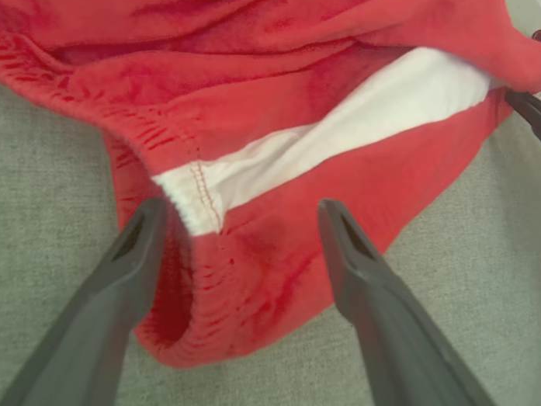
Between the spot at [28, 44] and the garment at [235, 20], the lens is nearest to the spot at [28, 44].
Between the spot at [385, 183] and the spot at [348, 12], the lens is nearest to the spot at [348, 12].
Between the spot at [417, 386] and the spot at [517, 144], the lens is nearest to the spot at [417, 386].
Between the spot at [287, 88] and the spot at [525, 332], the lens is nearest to the spot at [287, 88].
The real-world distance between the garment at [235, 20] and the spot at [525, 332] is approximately two hundred forty-eight millimetres.
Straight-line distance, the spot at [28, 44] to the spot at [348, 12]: one hundred four millimetres.
